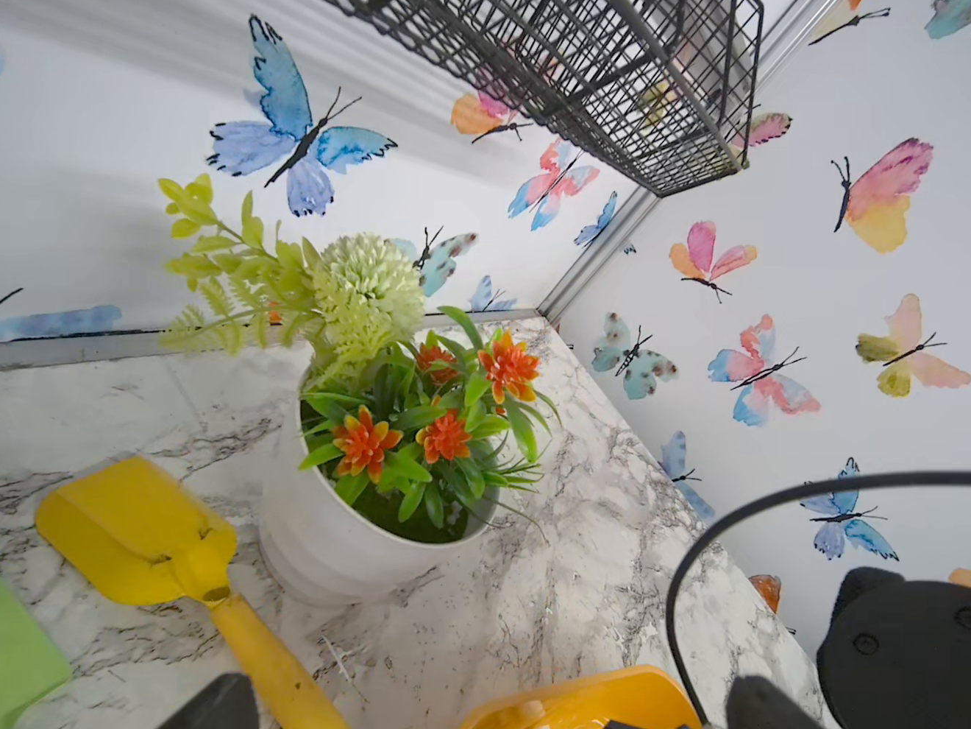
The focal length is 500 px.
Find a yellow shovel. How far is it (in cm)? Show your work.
Location: (150, 544)
Endpoints: (74, 480), (327, 697)
Size in the image = √((327 − 74)² + (697 − 480)²) = 333 px
True size ≈ 17.3 cm
Depth = focal length × true size / size in the image = 500 × 17.3 / 333 = 26.0 cm
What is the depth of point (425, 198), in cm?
47.4
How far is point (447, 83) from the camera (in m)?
0.390
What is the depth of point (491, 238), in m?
0.607
